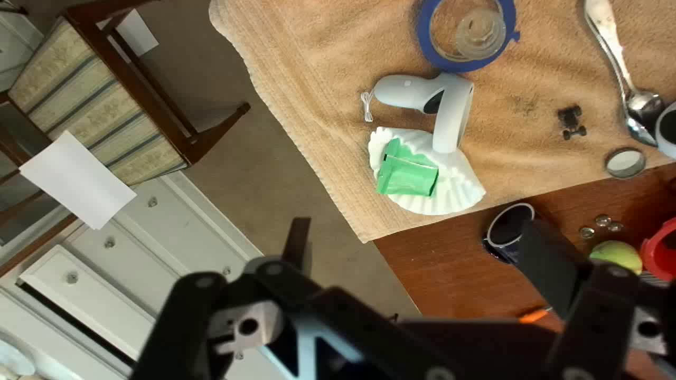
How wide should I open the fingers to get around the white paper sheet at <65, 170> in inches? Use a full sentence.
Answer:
From the image, the width of the white paper sheet at <65, 170> is estimated at 6.8 inches.
